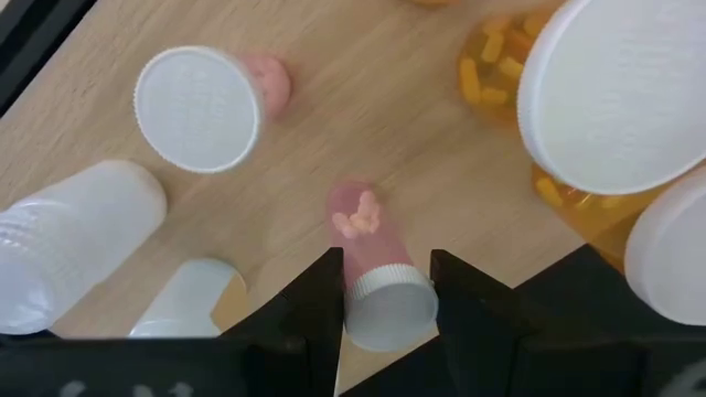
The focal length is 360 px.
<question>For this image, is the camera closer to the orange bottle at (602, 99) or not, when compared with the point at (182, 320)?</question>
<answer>yes</answer>
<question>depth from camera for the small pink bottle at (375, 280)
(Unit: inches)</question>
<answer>3.6 in</answer>
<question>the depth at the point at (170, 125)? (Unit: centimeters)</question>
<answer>7.6 cm</answer>
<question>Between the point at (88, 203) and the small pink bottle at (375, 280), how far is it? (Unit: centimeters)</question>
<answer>9.5 cm</answer>
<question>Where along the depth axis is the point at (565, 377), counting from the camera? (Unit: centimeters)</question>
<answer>4.8 cm</answer>
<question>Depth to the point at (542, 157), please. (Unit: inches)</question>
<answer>3.0 in</answer>
